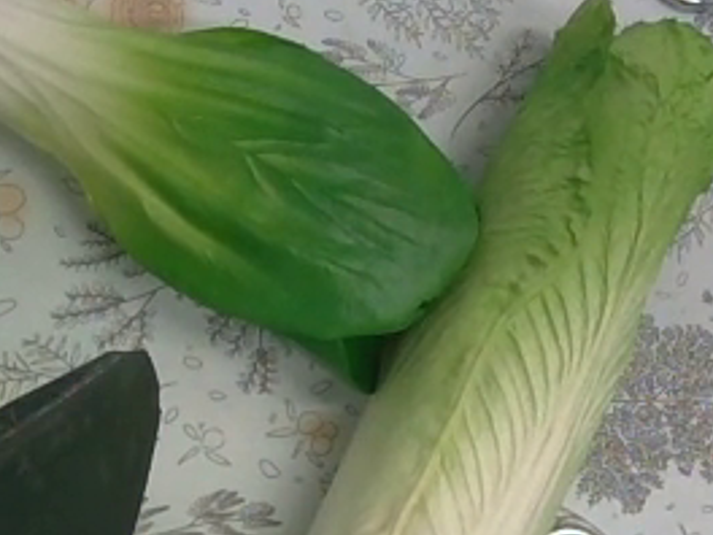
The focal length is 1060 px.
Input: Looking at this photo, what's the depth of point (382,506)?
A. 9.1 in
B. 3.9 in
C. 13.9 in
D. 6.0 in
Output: C. 13.9 in
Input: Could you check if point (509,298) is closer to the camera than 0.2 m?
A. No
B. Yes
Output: A. No
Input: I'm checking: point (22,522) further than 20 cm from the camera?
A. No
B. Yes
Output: A. No
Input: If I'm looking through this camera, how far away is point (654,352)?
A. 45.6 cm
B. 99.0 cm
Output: A. 45.6 cm
